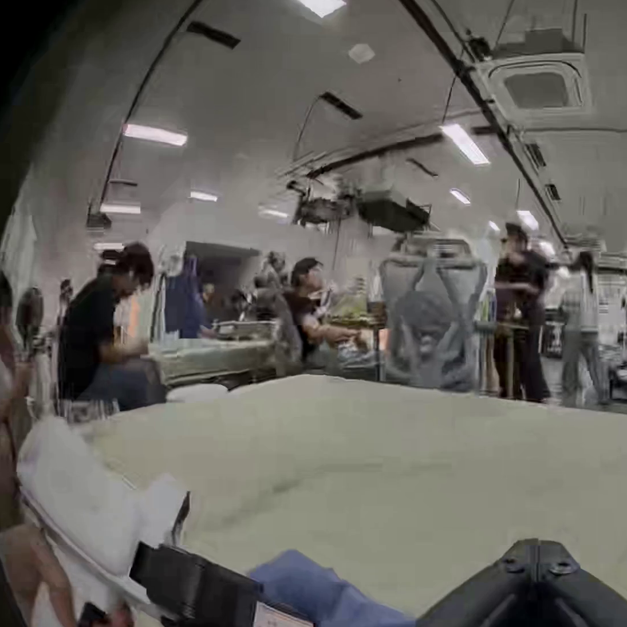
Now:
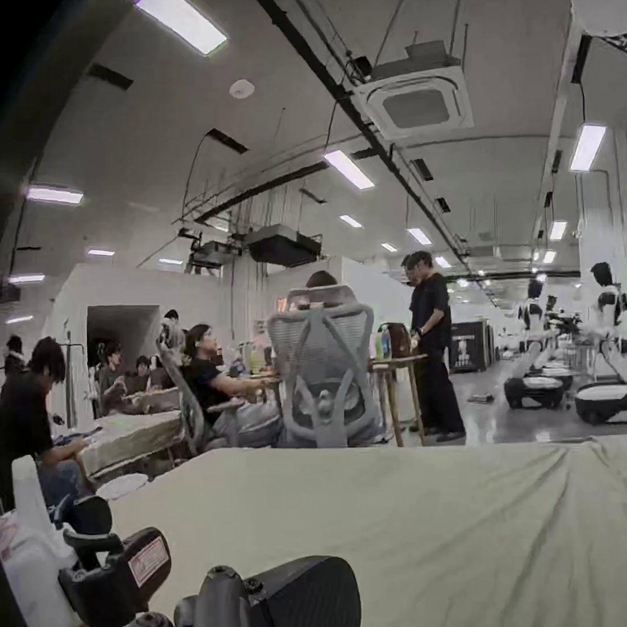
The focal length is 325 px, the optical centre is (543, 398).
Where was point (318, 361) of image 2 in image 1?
[425, 307]
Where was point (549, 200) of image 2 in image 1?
out of view
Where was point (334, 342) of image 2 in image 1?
[444, 292]
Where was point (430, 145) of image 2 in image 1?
[546, 131]
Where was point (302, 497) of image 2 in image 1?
[395, 421]
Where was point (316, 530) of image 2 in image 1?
[409, 448]
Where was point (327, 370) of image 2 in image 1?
[432, 318]
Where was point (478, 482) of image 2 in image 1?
[584, 438]
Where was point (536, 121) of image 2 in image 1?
out of view
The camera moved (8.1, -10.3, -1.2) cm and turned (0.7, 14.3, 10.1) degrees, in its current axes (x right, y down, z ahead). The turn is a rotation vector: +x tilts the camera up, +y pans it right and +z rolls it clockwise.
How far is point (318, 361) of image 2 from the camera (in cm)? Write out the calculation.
In image 1: (425, 307)
Lens distortion: too large to triangulate
Estimated depth ≈ 121.0 cm
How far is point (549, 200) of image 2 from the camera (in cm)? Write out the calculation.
In image 1: out of view, so can't triangulate
Estimated depth ≈ 606.7 cm
